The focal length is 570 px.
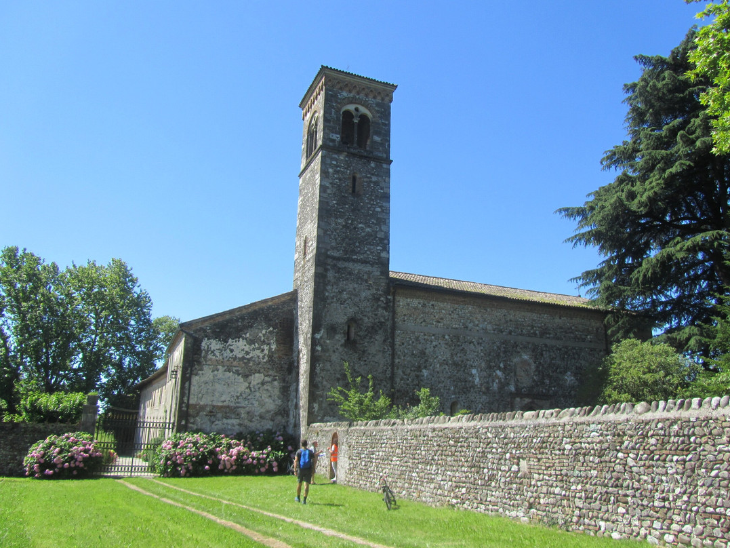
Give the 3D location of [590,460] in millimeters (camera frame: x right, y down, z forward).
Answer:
(3573, 2965, 9006)

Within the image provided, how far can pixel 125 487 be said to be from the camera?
1590 cm

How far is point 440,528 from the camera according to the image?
31.4 feet

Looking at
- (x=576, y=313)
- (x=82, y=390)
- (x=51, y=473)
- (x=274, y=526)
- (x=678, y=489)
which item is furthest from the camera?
(x=82, y=390)

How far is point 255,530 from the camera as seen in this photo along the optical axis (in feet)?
29.2

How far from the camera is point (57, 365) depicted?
3751 centimetres

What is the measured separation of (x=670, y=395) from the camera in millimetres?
19447

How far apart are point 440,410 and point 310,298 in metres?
6.66

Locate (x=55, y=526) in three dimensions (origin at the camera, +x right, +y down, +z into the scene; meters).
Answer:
(-5.05, 4.12, 9.26)

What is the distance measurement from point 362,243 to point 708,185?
1444 centimetres

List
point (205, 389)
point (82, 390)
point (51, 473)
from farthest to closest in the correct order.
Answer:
point (82, 390) → point (205, 389) → point (51, 473)

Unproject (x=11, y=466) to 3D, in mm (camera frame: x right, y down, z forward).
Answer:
(-11729, 6382, 18851)

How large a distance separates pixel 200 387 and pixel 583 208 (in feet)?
59.9

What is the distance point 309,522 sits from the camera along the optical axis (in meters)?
10.1

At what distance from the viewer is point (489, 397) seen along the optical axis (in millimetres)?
22888

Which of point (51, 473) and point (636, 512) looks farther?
point (51, 473)

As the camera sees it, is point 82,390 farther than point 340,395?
Yes

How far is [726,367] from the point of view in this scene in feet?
50.8

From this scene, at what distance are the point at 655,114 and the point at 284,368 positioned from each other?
61.8 ft

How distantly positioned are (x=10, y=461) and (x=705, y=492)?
20199mm

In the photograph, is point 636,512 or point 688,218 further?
point 688,218

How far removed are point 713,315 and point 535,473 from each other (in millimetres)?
16623

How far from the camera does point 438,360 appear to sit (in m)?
22.6
